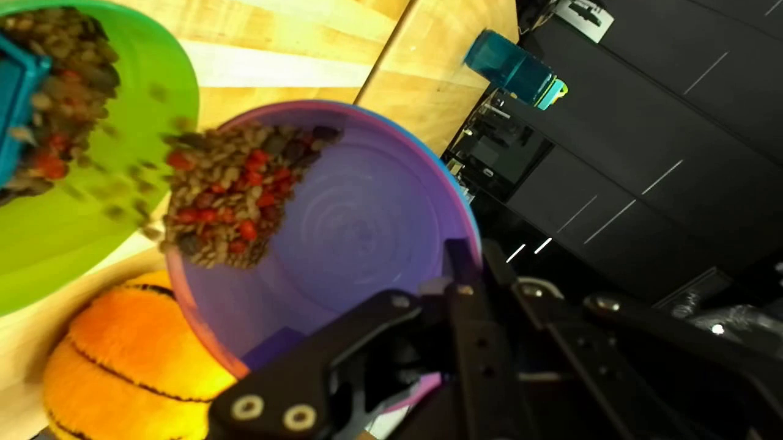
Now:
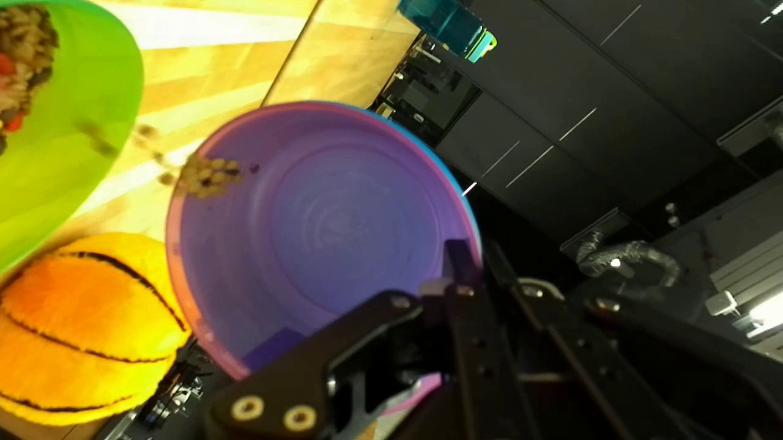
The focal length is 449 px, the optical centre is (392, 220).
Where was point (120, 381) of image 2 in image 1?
[171, 419]
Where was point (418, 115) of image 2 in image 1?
[488, 170]
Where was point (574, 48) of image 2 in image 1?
[653, 99]
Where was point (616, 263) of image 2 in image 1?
[719, 329]
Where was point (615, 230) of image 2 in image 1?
[714, 292]
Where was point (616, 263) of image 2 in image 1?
[718, 329]
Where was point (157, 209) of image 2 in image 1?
hidden
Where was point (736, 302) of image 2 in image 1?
out of view
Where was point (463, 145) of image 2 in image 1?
[535, 199]
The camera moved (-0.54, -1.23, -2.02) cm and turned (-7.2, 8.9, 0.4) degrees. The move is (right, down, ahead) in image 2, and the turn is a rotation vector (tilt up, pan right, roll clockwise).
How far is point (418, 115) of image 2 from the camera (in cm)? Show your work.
Same point in image 1: (488, 170)
Lens distortion: small
With the camera's turn undone = (488, 170) rotated by (7.2, -8.9, -0.4) degrees = (418, 113)
Parallax in y = 113 - 115 = -2 px, too small to triangulate
Depth by eye ≈ 586.6 cm
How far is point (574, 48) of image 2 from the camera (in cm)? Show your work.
Same point in image 1: (653, 99)
Lens distortion: small
With the camera's turn undone = (653, 99) rotated by (7.2, -8.9, -0.4) degrees = (574, 46)
Parallax in y = 46 - 48 = -2 px, too small to triangulate
Depth by eye ≈ 469.9 cm
